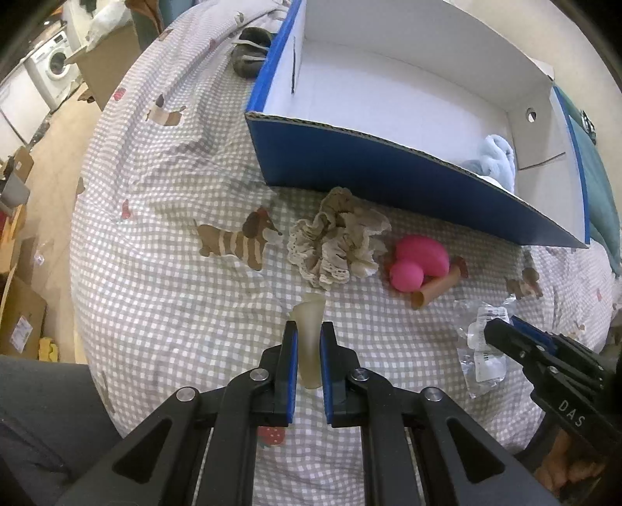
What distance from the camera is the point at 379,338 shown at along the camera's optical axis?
0.163 m

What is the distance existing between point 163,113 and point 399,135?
0.272m

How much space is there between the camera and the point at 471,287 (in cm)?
19.5

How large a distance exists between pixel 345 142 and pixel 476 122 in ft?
0.883

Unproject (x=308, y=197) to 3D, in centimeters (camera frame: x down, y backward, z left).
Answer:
(-5.6, -19.4, 0.0)

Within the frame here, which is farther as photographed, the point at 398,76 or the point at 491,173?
the point at 398,76

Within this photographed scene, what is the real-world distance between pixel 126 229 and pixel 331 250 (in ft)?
0.586

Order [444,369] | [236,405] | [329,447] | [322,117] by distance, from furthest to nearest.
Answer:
[322,117]
[444,369]
[329,447]
[236,405]

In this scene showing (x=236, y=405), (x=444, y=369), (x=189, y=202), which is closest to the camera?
(x=236, y=405)

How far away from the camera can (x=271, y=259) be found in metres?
0.173

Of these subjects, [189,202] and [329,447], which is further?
[189,202]

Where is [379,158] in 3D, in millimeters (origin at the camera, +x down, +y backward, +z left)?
(-56, -114, -37)

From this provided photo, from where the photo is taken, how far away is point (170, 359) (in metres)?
0.129

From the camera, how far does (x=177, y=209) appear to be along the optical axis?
0.177 metres

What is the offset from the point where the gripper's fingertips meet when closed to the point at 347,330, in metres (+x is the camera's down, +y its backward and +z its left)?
(0.011, -0.031, -0.028)

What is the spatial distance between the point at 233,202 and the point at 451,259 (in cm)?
20.6

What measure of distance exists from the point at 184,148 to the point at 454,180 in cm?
23.2

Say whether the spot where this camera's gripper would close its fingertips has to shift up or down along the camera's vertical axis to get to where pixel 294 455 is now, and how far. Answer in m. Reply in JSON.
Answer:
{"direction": "down", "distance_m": 0.085}

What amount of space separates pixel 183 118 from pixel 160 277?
7.23 inches

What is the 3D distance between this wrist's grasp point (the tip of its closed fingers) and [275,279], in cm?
5.2

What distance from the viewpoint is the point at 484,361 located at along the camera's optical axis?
0.422ft

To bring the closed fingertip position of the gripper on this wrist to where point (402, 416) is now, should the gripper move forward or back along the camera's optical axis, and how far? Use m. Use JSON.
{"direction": "back", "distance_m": 0.069}

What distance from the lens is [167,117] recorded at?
205 millimetres

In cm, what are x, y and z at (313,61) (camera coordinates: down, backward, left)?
(-24.0, -20.7, -0.6)

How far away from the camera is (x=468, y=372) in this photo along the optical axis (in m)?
0.140

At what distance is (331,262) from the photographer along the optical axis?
6.12 inches

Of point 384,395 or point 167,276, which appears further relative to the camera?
point 167,276
